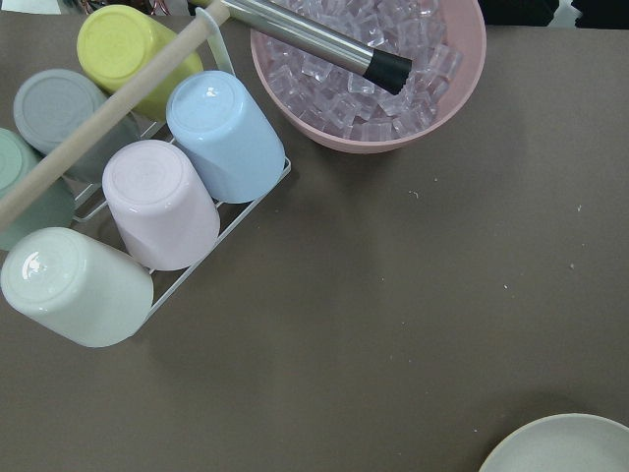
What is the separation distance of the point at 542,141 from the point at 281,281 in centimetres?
30.4

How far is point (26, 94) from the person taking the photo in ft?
0.98

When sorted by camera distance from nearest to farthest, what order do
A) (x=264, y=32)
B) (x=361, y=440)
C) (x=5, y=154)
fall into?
(x=5, y=154) → (x=264, y=32) → (x=361, y=440)

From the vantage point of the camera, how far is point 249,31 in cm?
48.8

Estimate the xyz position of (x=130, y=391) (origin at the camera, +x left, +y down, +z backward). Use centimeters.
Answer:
(17.0, 14.1, -42.1)

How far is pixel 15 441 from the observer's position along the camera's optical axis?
0.41m

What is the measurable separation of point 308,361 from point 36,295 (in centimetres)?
23.8

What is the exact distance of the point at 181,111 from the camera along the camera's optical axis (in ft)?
0.99

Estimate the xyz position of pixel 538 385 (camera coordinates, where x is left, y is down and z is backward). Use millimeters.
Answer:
(-209, 138, -428)

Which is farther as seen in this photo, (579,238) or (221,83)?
(579,238)

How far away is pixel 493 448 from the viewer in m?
0.42

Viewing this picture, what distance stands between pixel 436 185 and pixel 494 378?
19.3 centimetres

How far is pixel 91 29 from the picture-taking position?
30.8cm

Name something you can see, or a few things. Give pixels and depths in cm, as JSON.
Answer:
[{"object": "pink ice bowl", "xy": [358, 131], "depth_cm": 41.2}]

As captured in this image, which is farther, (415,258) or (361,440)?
(415,258)

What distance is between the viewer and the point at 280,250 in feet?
1.47

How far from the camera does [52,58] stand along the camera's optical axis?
480mm

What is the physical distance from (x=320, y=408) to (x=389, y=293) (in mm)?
125
